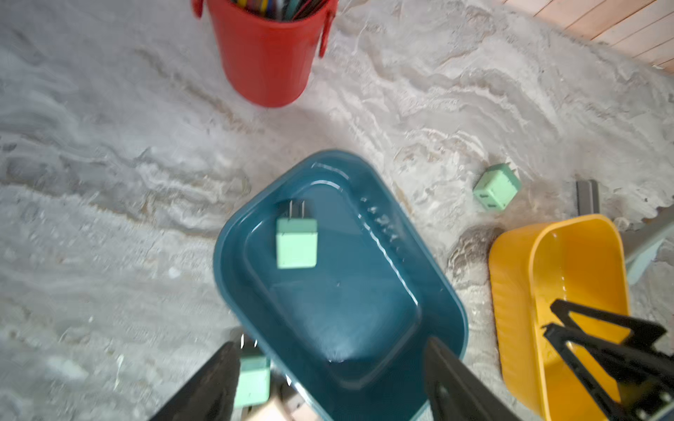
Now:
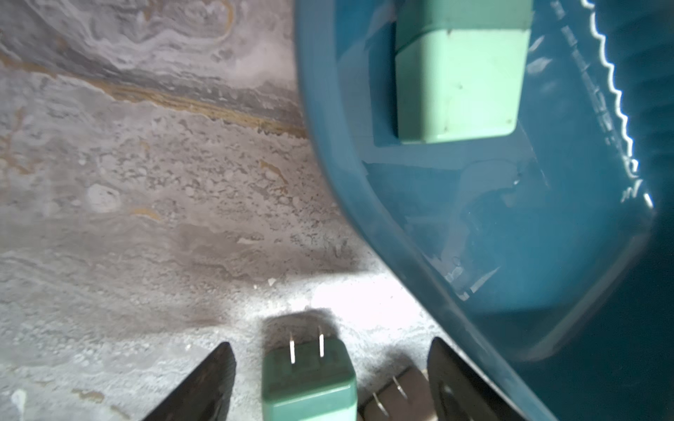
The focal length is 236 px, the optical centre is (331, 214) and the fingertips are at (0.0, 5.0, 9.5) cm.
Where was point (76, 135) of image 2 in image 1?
[169, 249]
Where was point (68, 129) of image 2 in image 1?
[167, 247]
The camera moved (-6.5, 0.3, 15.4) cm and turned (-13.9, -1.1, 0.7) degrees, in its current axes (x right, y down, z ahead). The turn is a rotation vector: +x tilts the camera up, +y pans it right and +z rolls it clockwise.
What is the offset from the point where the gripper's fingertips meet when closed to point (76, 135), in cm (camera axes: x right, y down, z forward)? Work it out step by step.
Match in image 1: (169, 249)
Lens distortion: small
With the camera's turn undone = (169, 249) rotated by (13.9, 1.1, -0.7) degrees = (177, 193)
Shift in x = 177 − 76 = 101 px
Pixels from centre = 177 − 331 = -154 px
Depth = (focal length × move right − pixels from centre × move ahead) ÷ shift = (236 × (-6.5) − (-154) × 15.4) ÷ 101 = (-1534 − (-2371.6)) ÷ 101 = 837.6 ÷ 101 = 8.3 cm
Right of the camera ≈ -9.0 cm
Down from the camera ≈ -2.6 cm
Offset = (right, down, depth) − fingertips = (-9.0, -2.6, 8.3) − (0.0, 5.0, 9.5) = (-9.0, -7.6, -1.2) cm
Would the fingertips close on that exact spot? no
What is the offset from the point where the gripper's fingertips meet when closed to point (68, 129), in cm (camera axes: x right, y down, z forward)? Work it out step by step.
Match in image 1: (167, 247)
Lens distortion: small
With the camera's turn undone = (167, 247) rotated by (13.9, 1.1, -0.7) degrees = (175, 191)
Shift in x = 175 − 68 = 107 px
Pixels from centre = 175 − 331 = -156 px
Depth = (focal length × move right − pixels from centre × move ahead) ÷ shift = (236 × (-6.5) − (-156) × 15.4) ÷ 107 = (-1534 − (-2402.4)) ÷ 107 = 868.4 ÷ 107 = 8.1 cm
Right of the camera ≈ -9.1 cm
Down from the camera ≈ -2.7 cm
Offset = (right, down, depth) − fingertips = (-9.1, -2.7, 8.1) − (0.0, 5.0, 9.5) = (-9.1, -7.7, -1.4) cm
Would the fingertips close on that exact spot? no
